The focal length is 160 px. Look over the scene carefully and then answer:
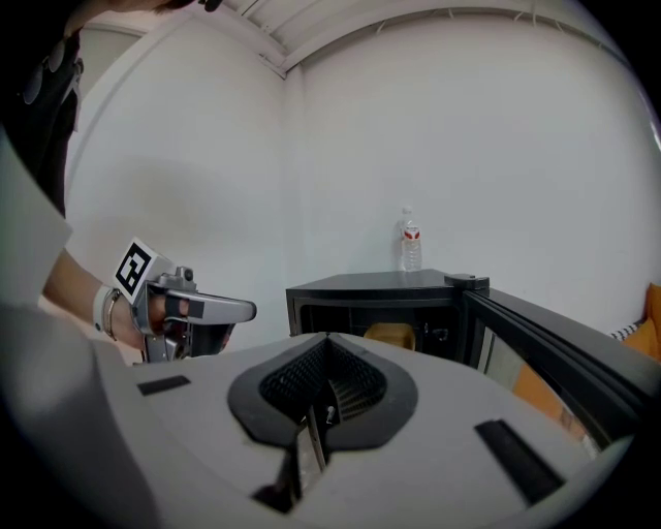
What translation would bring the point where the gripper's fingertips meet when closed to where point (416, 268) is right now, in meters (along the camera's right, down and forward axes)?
(0.302, -0.025, 0.387)

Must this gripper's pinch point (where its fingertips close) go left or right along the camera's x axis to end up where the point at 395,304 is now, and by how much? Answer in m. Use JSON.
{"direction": "right", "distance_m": 0.121}

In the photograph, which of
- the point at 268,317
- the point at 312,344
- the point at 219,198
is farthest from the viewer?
the point at 268,317

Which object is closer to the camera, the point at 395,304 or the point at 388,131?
the point at 395,304

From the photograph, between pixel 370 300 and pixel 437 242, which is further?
pixel 437 242

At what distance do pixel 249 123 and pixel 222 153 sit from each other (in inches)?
11.49

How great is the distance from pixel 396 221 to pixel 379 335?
1.375ft

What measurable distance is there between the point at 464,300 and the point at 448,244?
1.296 feet

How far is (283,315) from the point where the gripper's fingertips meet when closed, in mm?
743

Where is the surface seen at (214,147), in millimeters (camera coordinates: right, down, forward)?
(-504, -488, 493)

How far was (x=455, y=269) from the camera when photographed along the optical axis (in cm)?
47.7

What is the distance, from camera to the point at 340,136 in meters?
0.66

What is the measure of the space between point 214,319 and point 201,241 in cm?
49.2

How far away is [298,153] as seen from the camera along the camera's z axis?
0.77 m

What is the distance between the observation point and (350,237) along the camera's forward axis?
66.2 cm

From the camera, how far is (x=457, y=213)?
463mm

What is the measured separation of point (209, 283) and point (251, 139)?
742mm

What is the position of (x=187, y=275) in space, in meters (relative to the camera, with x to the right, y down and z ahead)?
(-0.208, 0.023, 0.179)

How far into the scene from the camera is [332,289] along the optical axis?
30.8 centimetres

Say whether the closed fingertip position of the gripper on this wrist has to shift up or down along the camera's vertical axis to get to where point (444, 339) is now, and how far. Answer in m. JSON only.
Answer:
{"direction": "down", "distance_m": 0.110}

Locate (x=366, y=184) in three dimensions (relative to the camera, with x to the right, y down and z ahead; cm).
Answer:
(15.1, -32.2, 61.8)

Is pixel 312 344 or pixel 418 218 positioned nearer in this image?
pixel 312 344

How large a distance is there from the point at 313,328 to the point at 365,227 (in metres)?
0.44

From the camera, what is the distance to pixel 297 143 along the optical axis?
2.530ft

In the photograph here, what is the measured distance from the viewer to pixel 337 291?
0.991 feet

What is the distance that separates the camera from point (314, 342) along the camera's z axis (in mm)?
95

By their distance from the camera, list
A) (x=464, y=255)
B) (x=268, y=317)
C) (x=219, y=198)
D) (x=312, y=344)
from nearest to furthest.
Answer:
(x=312, y=344) → (x=464, y=255) → (x=219, y=198) → (x=268, y=317)
